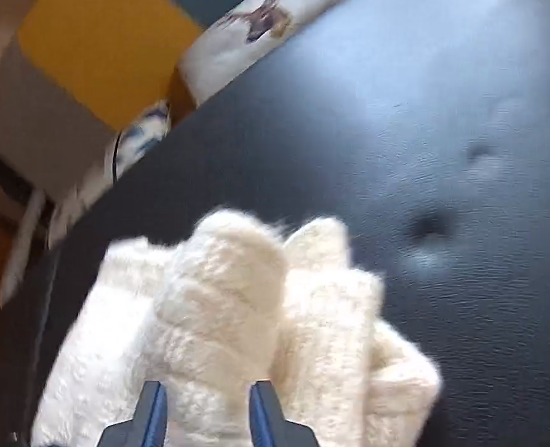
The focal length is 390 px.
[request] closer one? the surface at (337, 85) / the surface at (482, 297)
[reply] surface at (482, 297)
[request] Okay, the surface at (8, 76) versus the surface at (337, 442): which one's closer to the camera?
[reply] surface at (337, 442)
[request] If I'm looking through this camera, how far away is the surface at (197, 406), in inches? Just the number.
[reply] 4.7
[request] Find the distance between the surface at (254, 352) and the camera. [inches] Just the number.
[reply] 5.4
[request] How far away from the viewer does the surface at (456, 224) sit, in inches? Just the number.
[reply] 8.1
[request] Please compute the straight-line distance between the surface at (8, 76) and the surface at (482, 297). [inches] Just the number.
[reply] 50.4
